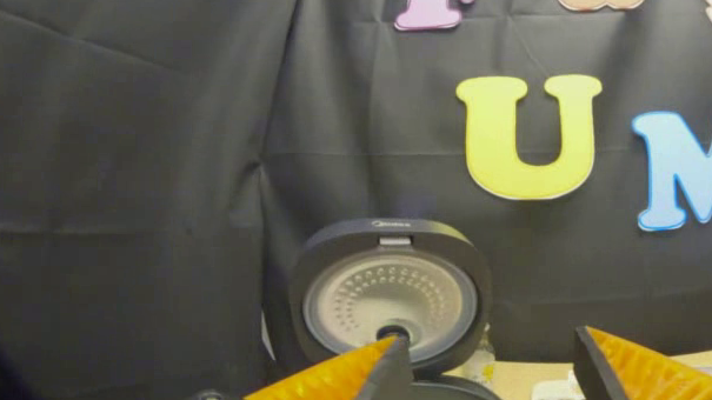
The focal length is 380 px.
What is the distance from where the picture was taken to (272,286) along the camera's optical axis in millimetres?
1055

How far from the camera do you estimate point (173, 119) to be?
837mm

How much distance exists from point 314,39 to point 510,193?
79.1 centimetres

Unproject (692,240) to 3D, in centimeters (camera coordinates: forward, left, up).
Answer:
(61.8, -76.2, -14.8)

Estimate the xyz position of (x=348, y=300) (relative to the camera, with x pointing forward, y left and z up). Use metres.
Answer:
(0.484, 0.017, -0.149)

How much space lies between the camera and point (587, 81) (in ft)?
2.419

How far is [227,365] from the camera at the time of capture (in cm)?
88.5

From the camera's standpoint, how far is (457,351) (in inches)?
18.77

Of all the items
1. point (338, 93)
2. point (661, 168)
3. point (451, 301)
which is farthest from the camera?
point (338, 93)

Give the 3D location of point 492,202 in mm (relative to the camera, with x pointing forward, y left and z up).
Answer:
(828, -313, -11)

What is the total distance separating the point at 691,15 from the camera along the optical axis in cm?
59.6

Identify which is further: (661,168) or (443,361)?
(661,168)

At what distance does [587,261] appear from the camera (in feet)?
2.410

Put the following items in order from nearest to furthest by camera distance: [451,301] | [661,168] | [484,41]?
1. [451,301]
2. [661,168]
3. [484,41]

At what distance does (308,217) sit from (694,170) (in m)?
0.993

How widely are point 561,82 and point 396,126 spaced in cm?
44.3

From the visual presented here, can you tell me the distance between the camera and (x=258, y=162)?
1.074m

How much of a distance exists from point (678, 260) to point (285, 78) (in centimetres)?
123.2

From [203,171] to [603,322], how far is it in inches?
41.96

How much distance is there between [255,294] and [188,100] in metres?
0.587

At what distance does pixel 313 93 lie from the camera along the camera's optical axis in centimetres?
105.1

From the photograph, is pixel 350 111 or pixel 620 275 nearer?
pixel 620 275

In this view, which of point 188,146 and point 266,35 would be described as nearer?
point 188,146
